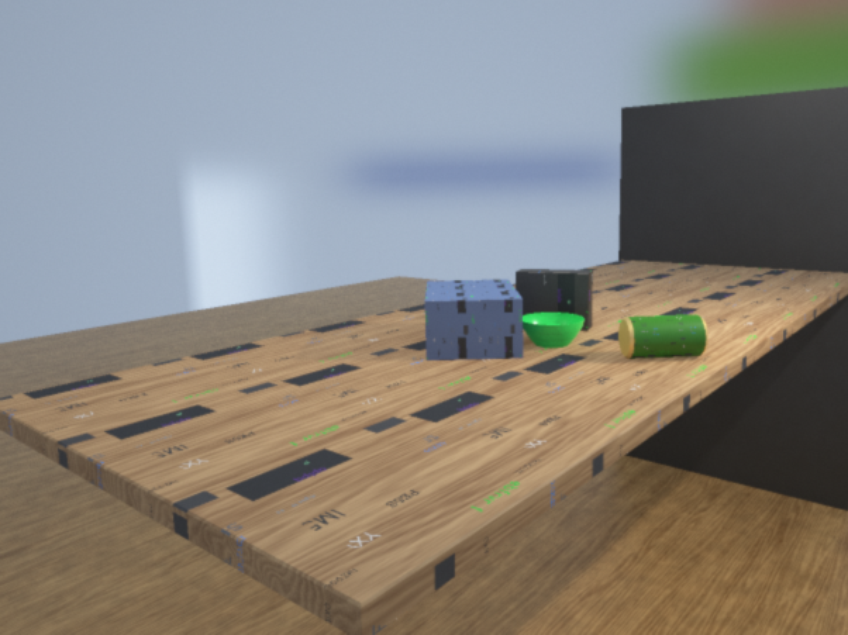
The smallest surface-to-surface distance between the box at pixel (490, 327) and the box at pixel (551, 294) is 2.1 cm.
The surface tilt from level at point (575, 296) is 90°.
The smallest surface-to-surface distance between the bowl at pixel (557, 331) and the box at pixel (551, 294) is 6.4 cm.
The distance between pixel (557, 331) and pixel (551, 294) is 17.6 cm.
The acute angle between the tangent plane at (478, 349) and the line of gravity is 0°.
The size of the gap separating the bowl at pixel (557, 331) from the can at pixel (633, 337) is 6.9 cm.
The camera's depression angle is 11°.
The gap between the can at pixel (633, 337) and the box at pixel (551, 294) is 16.7 cm.
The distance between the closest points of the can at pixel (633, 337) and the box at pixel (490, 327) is 15.6 cm.
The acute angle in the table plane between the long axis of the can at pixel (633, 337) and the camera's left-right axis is 1°.
